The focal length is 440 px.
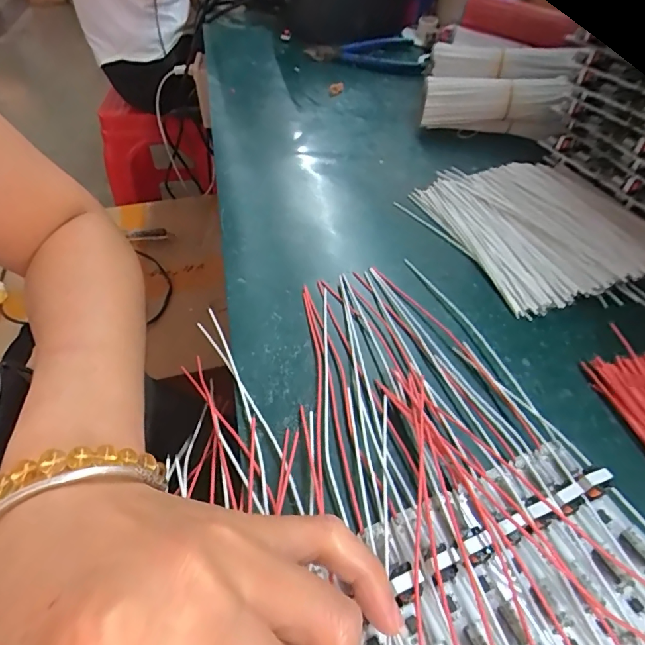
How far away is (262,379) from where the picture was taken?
8.59 inches

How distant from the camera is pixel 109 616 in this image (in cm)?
9.4

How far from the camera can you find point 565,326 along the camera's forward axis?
24.6cm

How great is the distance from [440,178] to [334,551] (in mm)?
286

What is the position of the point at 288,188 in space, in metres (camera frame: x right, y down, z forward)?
(-0.031, -0.124, 0.401)

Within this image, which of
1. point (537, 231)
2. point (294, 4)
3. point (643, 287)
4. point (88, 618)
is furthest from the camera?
point (294, 4)

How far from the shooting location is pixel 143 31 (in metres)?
1.137

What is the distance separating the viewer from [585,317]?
0.820 ft

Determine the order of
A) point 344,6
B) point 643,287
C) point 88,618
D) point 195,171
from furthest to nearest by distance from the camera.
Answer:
point 195,171 → point 344,6 → point 643,287 → point 88,618

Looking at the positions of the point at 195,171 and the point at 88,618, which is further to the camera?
the point at 195,171

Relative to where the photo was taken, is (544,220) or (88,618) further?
(544,220)

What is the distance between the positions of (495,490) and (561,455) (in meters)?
0.034

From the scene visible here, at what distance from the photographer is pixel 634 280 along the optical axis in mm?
259

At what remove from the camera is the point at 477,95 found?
358 millimetres

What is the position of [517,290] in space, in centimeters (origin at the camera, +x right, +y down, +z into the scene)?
(11.8, -1.9, 26.3)

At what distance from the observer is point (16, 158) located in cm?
26.6

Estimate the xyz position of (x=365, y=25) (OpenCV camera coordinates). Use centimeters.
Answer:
(5.5, -37.4, 54.8)

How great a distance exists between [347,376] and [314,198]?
21.5cm

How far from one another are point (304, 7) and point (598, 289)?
26.07 inches

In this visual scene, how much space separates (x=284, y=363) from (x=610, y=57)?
272 millimetres

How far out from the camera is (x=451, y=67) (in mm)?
375

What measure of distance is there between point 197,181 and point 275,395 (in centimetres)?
83.7

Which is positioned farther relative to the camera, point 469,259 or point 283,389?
point 469,259
